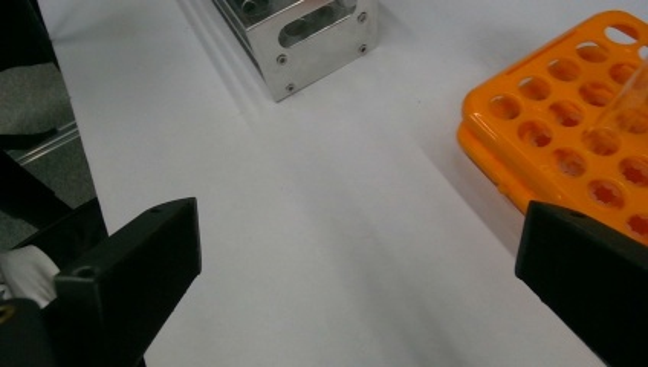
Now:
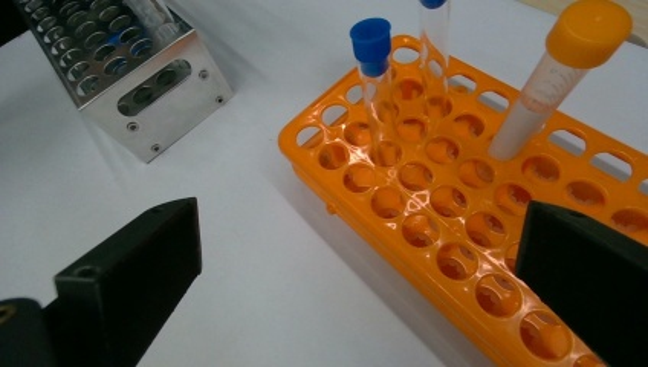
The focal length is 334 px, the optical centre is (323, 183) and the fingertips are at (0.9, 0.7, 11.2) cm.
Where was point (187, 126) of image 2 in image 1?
[325, 70]
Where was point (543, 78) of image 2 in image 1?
out of view
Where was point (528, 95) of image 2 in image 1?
out of view
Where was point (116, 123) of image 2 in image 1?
[271, 51]
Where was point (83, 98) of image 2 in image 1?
[250, 18]
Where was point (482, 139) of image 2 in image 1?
out of view
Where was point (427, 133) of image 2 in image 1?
out of view
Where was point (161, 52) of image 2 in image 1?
out of view
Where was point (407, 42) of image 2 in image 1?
[623, 20]
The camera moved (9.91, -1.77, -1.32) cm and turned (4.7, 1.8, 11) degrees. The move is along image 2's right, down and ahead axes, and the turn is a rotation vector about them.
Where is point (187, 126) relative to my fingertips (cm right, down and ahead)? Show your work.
Same point in image 1: (325, 70)
Lens distortion: small
With the camera's turn undone = (325, 70) rotated by (-4.7, -1.8, -11) degrees = (296, 102)
Disparity in x = 296 - 187 = 109 px
Pixels from centre = 296 - 323 = -27 px
Depth = (focal length · move right - pixels from centre · move ahead) / disparity = (334 · 9.91 - (-27) · (-1.32)) / 109 = (3309.94 - 35.64) / 109 = 3274.3 / 109 = 30.0 cm
Right of the camera ≈ -12.4 cm
Down from the camera ≈ -5.2 cm
Offset = (right, down, depth) - fingertips = (-12.4, -5.2, 30.0) - (0.9, 0.7, 11.2) = (-13.3, -5.9, 18.8) cm
Is that point where the fingertips would close? no
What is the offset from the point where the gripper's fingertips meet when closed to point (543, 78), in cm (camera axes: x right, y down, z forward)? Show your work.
Same point in image 1: out of view, so can't triangulate
Depth by eye ≈ 12.7 cm
Right of the camera = (x - centre x) · depth / focal length = (543 - 323) · 12.7 / 334 = 8.4 cm
Down from the camera = (y - centre y) · depth / focal length = (78 - 183) · 12.7 / 334 = -4.0 cm
Offset = (right, down, depth) - fingertips = (8.4, -4.0, 12.7) - (0.9, 0.7, 11.2) = (7.5, -4.7, 1.5) cm
Is that point where the fingertips would close? no
